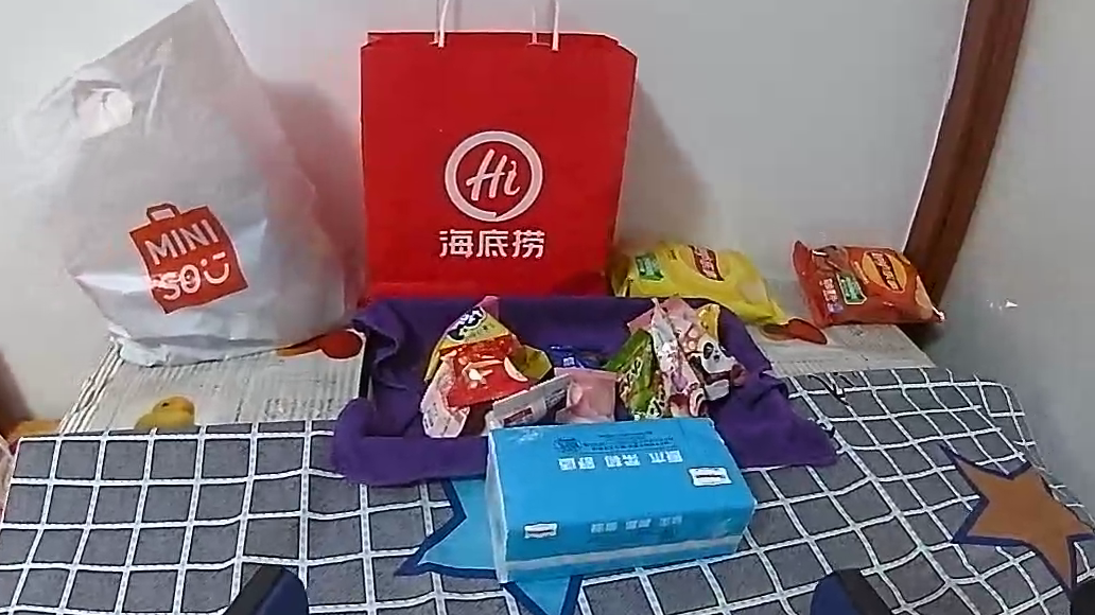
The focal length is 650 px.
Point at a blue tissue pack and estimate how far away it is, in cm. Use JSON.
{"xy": [591, 496], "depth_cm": 37.6}
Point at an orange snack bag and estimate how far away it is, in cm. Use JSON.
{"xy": [850, 285], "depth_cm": 71.1}
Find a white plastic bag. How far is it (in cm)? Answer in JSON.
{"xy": [178, 204], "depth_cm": 44.7}
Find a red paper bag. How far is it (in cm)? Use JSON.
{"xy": [491, 142], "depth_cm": 52.6}
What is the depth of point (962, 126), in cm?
65.2
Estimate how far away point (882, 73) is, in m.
0.639
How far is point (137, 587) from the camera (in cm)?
34.1
